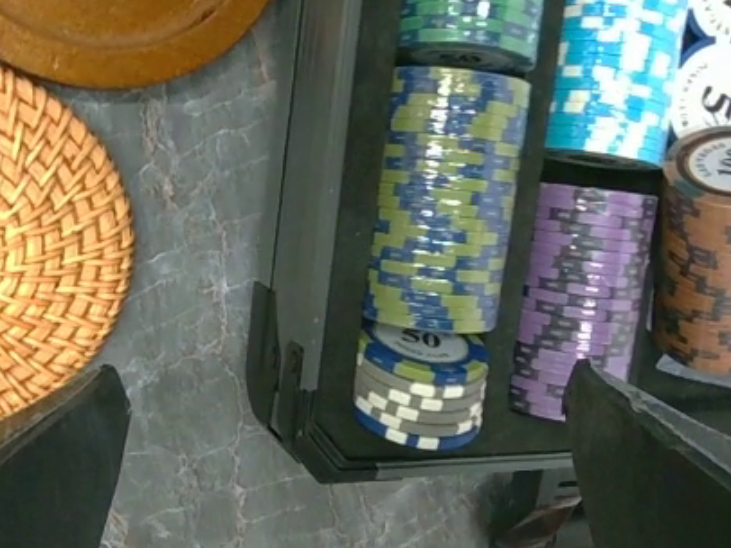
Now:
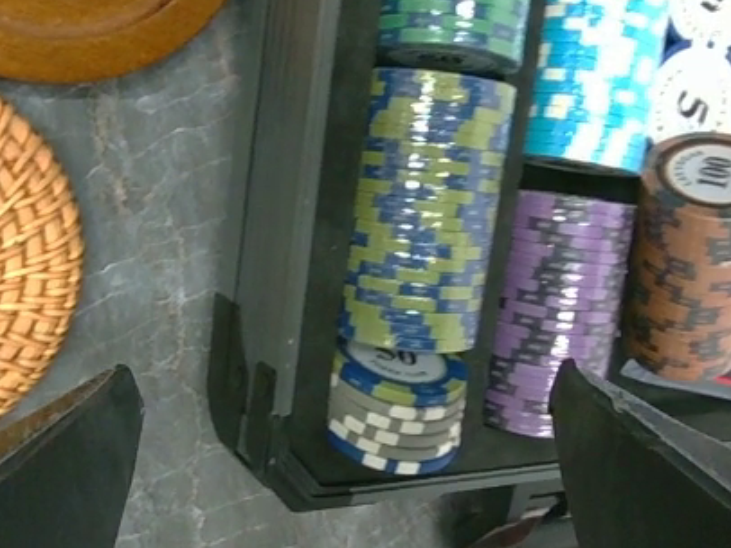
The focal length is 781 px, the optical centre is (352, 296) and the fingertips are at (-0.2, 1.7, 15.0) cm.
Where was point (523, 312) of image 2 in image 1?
[545, 300]
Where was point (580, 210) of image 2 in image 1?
[600, 200]
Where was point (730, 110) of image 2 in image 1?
out of view
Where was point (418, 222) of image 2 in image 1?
[436, 209]
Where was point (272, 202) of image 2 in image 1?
[302, 193]
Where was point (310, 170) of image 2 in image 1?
[334, 162]
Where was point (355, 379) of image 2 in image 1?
[378, 358]
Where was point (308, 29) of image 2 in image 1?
[332, 33]
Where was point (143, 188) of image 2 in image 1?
[188, 184]
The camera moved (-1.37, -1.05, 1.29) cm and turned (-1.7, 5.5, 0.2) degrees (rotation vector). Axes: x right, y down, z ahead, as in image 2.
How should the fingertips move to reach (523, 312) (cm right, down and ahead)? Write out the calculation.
Match in image 1: (545, 300)
Lens distortion: small
Corrected for the turn = (545, 300) rotated by (1.7, -5.5, -0.2) degrees = (467, 276)
Shift in x = 467 - 523 = -56 px
Pixels from centre = 467 - 352 = 115 px
Depth = (focal length * move right - pixels from centre * move ahead) / shift = (781 * (-1.37) - 115 * 1.29) / (-56) = (-1069.97 - 148.35) / (-56) = -1218.32 / (-56) = 21.8 cm
Right of the camera = (x - centre x) * depth / focal length = (523 - 352) * 21.8 / 781 = 4.8 cm
Down from the camera = (y - centre y) * depth / focal length = (312 - 296) * 21.8 / 781 = 0.4 cm
Offset = (right, down, depth) - fingertips = (4.8, 0.4, 21.8) - (-0.2, 1.7, 15.0) = (5.0, -1.3, 6.8) cm
Would closing now pinch that exact spot? no
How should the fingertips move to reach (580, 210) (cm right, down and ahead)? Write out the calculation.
Match in image 1: (600, 200)
Lens distortion: small
Corrected for the turn = (600, 200) rotated by (1.7, -5.5, -0.2) degrees = (520, 178)
Shift in x = 520 - 580 = -60 px
Pixels from centre = 520 - 352 = 168 px
Depth = (focal length * move right - pixels from centre * move ahead) / shift = (781 * (-1.37) - 168 * 1.29) / (-60) = (-1069.97 - 216.72) / (-60) = -1286.69 / (-60) = 21.4 cm
Right of the camera = (x - centre x) * depth / focal length = (580 - 352) * 21.4 / 781 = 6.2 cm
Down from the camera = (y - centre y) * depth / focal length = (210 - 296) * 21.4 / 781 = -2.4 cm
Offset = (right, down, depth) - fingertips = (6.2, -2.4, 21.4) - (-0.2, 1.7, 15.0) = (6.4, -4.1, 6.4) cm
Would closing now pinch that exact spot? no
